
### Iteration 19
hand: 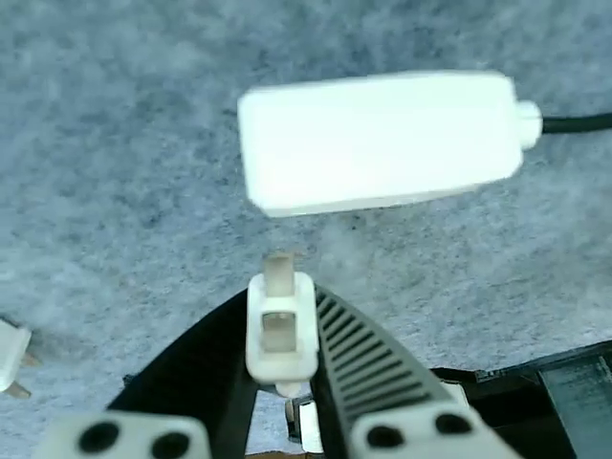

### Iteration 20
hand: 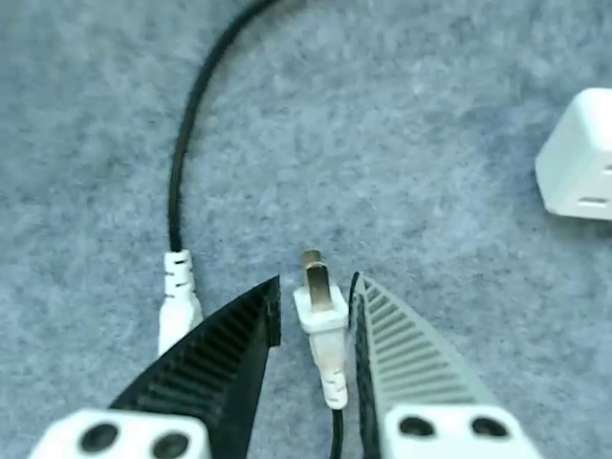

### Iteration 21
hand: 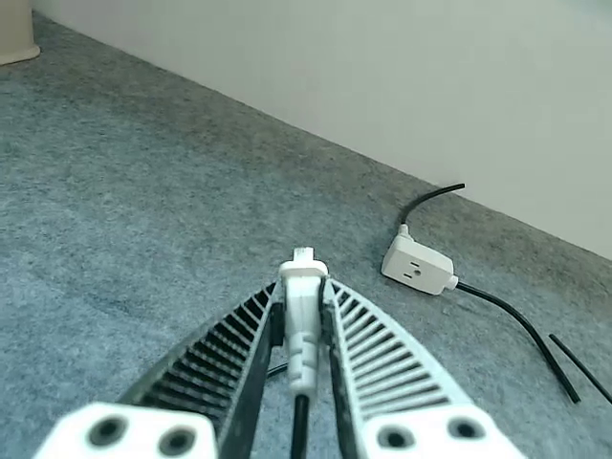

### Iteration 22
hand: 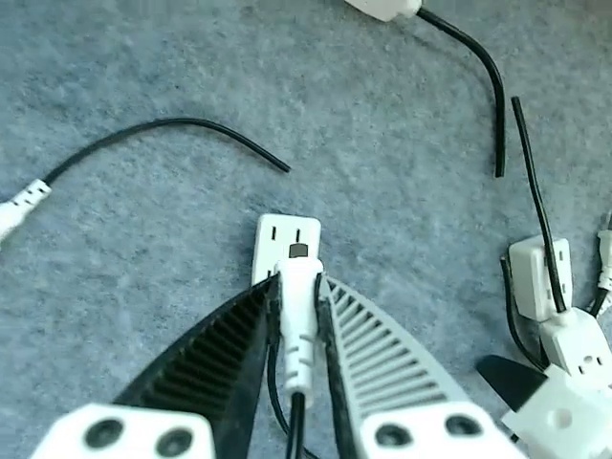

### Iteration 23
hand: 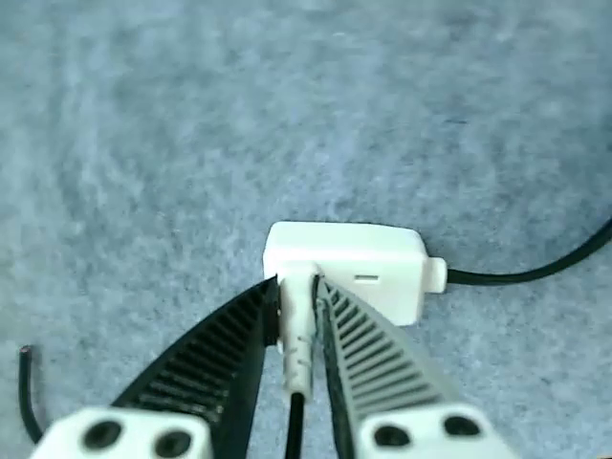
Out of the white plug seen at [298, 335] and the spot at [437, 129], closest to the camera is the white plug seen at [298, 335].
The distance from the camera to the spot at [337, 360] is 4 in.
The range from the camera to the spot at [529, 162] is 8 in.
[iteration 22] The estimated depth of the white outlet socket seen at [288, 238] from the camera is 8 in.
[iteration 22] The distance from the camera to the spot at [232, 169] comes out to 9 in.
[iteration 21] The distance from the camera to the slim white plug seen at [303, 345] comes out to 5 in.
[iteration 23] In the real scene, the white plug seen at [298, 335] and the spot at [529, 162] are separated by 5 in, point to point.
